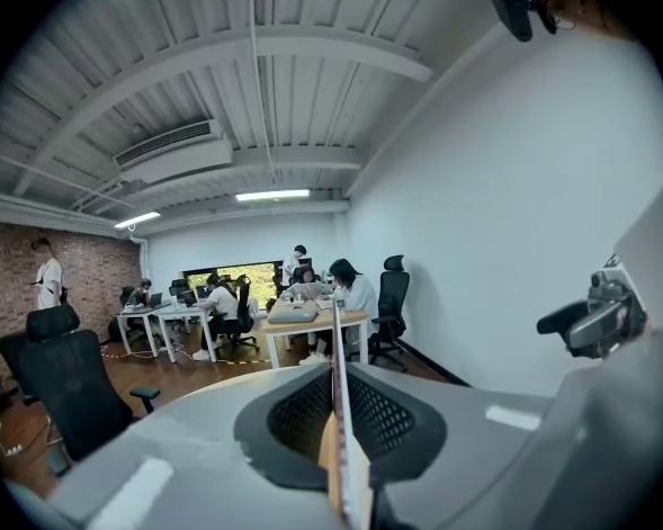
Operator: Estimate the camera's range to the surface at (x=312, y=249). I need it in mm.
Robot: 4108 mm
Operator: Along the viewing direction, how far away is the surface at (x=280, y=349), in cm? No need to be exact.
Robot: 216 cm
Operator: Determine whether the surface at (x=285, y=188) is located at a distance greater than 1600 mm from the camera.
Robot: yes
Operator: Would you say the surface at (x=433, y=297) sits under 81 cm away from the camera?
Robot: no
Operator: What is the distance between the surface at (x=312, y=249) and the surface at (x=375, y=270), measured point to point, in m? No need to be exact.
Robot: 1.93 m
